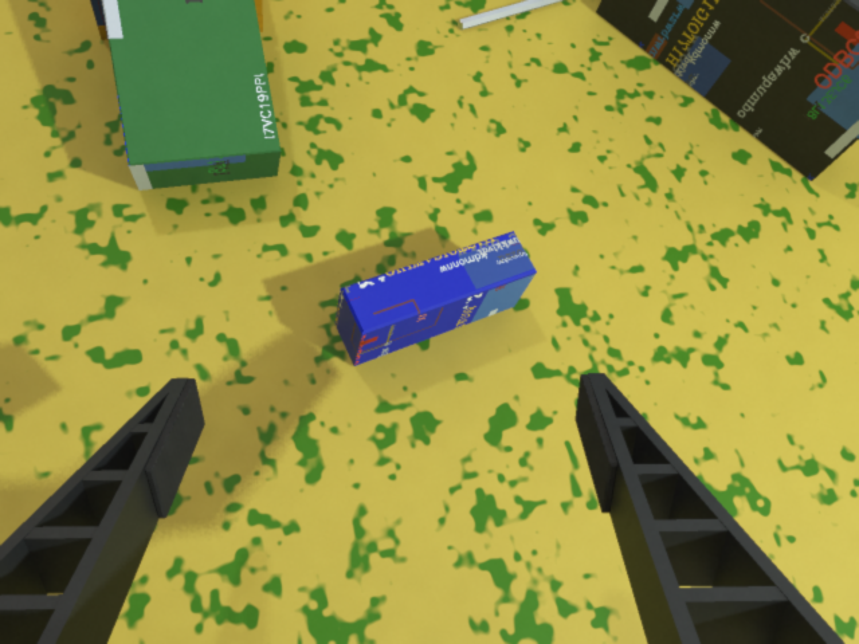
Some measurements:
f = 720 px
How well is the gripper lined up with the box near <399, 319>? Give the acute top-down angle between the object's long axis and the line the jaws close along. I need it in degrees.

about 25 degrees

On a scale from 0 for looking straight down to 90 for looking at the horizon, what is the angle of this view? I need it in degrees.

about 27 degrees

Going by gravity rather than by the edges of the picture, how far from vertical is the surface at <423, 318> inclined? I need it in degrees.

about 1 degree

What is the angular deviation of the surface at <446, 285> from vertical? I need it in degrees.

about 90 degrees

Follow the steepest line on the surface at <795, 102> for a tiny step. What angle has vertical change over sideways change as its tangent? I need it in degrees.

about 90 degrees

